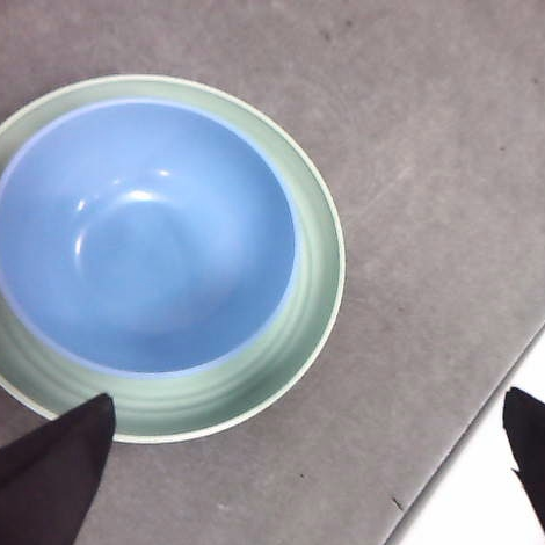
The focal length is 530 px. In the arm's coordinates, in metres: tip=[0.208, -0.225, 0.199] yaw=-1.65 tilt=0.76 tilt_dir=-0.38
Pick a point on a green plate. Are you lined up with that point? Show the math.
Green plate: at (159, 408)
Where the gripper would land if it went straight down: (224, 447)
Offset right in the picture ~ -0.037 m
Offset up in the picture ~ 0.018 m
Picture right, in the arm's axes = (cos(yaw), sin(yaw)) = (cos(-1.65), sin(-1.65)) = (-0.079, -0.997)
Picture up, in the arm's axes = (-sin(yaw), cos(yaw)) = (0.997, -0.079)
Move = offset right * picture right + offset up * picture up = -0.037 * (-0.079, -0.997) + 0.018 * (0.997, -0.079) = (0.021, 0.035) m
Goal = tip + move = (0.208, -0.225) + (0.021, 0.035) = (0.229, -0.190) m
Length of the move = sqrt(0.021**2 + 0.035**2) = 0.041 m
Lined up (within 0.02 m)? 0.041 >= 0.02, so no
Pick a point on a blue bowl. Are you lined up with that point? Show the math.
Blue bowl: at (142, 223)
Where the gripper would land if it went straight down: (224, 447)
Offset right in the picture ~ -0.056 m
Offset up in the picture ~ 0.119 m
Picture right, in the arm's axes = (cos(yaw), sin(yaw)) = (cos(-1.65), sin(-1.65)) = (-0.079, -0.997)
Picture up, in the arm's axes = (-sin(yaw), cos(yaw)) = (0.997, -0.079)
Move = offset right * picture right + offset up * picture up = -0.056 * (-0.079, -0.997) + 0.119 * (0.997, -0.079) = (0.123, 0.046) m
Goal = tip + move = (0.208, -0.225) + (0.123, 0.046) = (0.331, -0.179) m
Length of the move = sqrt(0.123**2 + 0.046**2) = 0.131 m
Lined up (within 0.02 m)? 0.131 >= 0.02, so no
